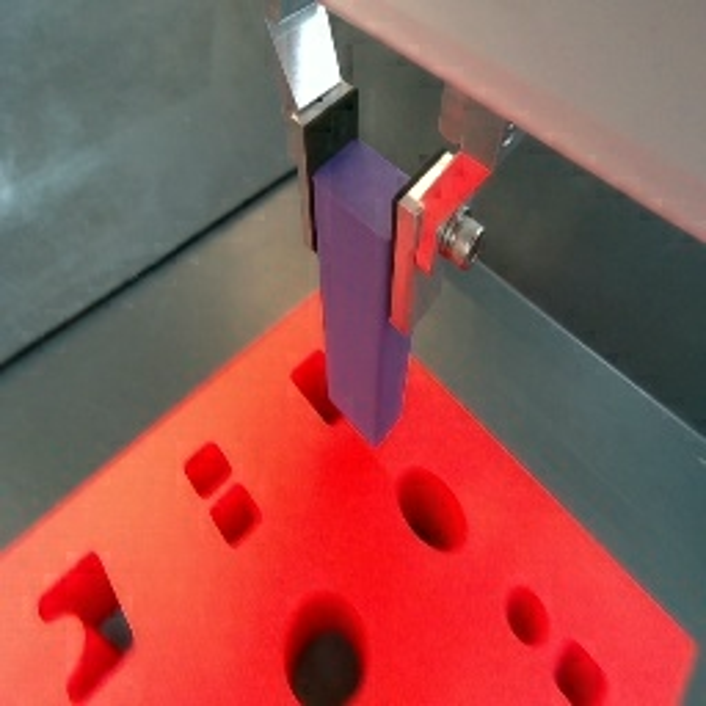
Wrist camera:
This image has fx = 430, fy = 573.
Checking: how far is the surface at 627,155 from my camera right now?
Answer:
0.064 metres
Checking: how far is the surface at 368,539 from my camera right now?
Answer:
0.198 metres
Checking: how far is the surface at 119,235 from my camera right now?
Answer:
0.335 metres
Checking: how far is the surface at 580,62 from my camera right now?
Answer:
0.063 metres
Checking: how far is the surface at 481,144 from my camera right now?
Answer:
0.101 metres
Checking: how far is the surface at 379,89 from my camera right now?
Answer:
0.377 metres
